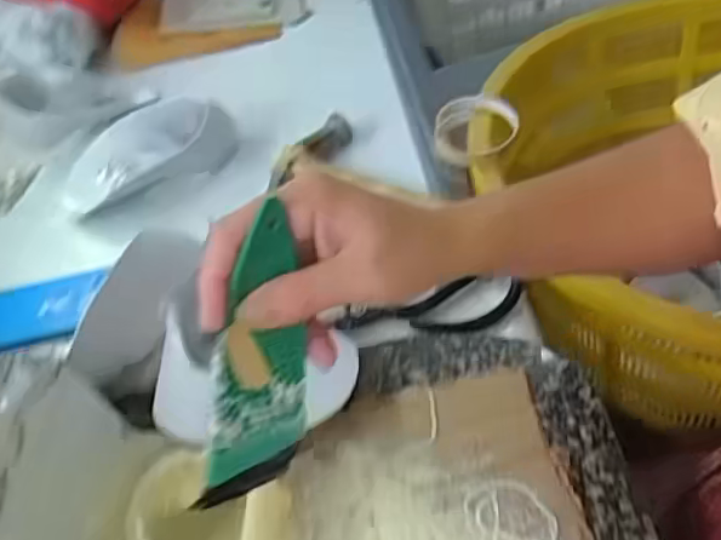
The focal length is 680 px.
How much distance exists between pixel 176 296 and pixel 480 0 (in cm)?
130.4

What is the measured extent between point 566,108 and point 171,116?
0.429 m

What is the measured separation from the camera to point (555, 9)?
139.1 cm

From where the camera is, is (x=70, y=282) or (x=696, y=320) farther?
(x=70, y=282)

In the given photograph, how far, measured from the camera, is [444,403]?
41.2cm

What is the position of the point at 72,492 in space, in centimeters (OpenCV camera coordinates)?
(-13.1, 10.1, 31.7)

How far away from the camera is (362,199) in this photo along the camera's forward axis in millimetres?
278

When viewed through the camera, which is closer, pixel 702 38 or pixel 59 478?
pixel 59 478

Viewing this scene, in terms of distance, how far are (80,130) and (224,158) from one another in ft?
0.655

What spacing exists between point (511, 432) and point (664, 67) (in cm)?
55.7

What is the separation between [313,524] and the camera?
1.219 feet

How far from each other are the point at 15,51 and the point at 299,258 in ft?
2.289

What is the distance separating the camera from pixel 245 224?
0.875ft

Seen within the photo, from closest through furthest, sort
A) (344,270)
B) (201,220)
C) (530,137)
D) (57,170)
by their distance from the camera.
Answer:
1. (344,270)
2. (201,220)
3. (57,170)
4. (530,137)

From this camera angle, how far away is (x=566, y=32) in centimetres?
70.6

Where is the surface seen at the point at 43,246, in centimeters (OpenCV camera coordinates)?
(-32.7, -2.4, 71.7)

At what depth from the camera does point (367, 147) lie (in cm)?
64.6

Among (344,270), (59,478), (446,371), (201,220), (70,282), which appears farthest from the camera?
(201,220)

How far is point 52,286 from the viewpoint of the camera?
1.891 feet

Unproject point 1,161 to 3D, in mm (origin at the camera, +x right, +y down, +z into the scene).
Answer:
(-390, -118, 760)

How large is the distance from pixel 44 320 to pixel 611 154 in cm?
43.8

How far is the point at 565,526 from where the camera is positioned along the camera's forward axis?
0.349 metres

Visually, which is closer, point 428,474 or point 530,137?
point 428,474
